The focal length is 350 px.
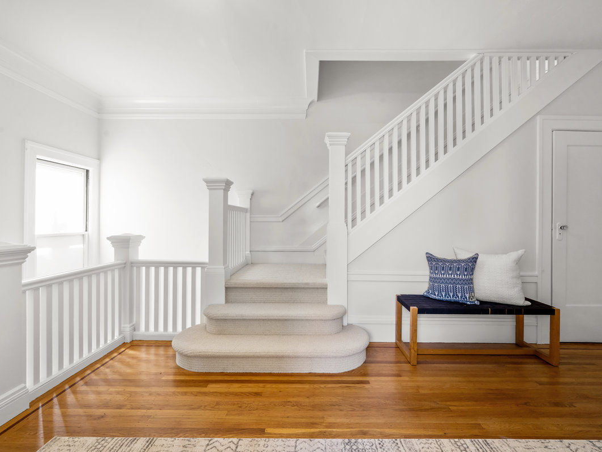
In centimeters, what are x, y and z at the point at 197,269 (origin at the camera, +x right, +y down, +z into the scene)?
(-132, 56, 456)

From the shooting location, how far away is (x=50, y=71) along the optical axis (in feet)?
11.9

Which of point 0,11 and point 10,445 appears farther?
point 0,11

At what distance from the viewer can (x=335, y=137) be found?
3.08 m

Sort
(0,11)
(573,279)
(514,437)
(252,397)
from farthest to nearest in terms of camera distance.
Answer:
(573,279) > (0,11) > (252,397) > (514,437)

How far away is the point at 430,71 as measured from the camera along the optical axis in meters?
4.34

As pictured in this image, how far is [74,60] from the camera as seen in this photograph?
3.45 metres

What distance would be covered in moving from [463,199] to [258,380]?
7.59ft

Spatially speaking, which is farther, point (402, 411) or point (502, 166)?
point (502, 166)

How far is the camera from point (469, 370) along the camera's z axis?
2573 millimetres

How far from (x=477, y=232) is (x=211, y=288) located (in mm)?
2443

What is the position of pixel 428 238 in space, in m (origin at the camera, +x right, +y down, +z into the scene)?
(1.16, 0.12, 3.15)

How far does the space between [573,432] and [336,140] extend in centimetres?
250

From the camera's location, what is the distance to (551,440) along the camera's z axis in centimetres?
170

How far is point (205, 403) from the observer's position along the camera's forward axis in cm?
212

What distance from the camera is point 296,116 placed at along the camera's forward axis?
175 inches

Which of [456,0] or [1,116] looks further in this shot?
[1,116]

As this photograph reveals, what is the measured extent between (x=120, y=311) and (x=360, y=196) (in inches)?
95.7

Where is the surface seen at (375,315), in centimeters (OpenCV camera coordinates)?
(68, 81, 315)

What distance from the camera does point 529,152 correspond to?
3.14m

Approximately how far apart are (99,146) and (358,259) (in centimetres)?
365

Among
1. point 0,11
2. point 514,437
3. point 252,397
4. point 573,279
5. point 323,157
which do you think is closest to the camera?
point 514,437

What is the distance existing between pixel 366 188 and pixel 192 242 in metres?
2.48
